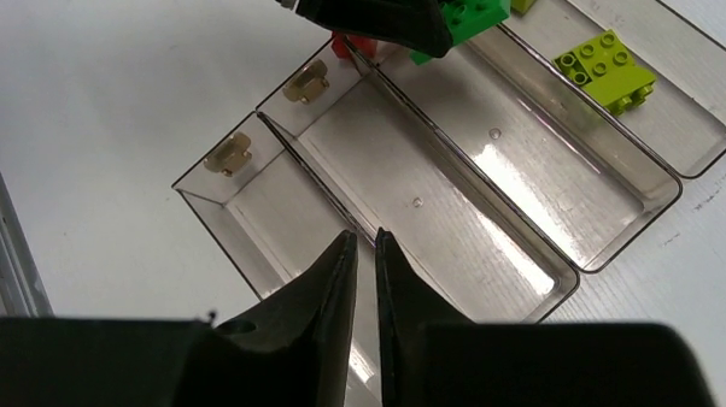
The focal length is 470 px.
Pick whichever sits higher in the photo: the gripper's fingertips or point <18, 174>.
Point <18, 174>
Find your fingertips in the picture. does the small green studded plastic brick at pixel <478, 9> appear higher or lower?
Higher
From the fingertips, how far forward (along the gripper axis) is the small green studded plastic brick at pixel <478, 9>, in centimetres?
15.9 centimeters
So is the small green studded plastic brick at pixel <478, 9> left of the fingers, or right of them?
Right
